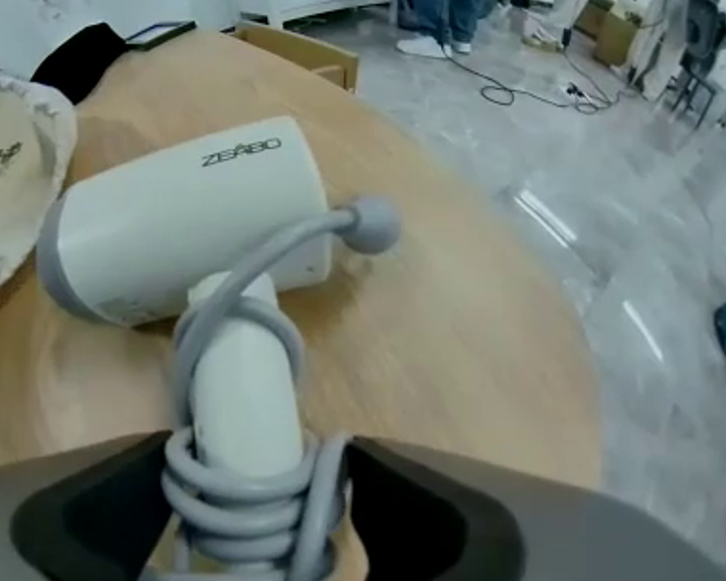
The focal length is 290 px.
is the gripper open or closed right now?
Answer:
open, its jaws are apart
What's the range from the camera to the surface at (495, 230)?
Answer:
17.3 centimetres
Depth of the hair dryer at (186, 216) from the viewer?
Answer:
8.2 centimetres
Looking at this photo, what's the depth of the surface at (176, 195)?
Answer:
8.1 centimetres
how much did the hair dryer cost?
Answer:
can't tell from the photo
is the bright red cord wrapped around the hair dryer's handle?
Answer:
there's a cord wrapped around the handle, but it's grey, not red.
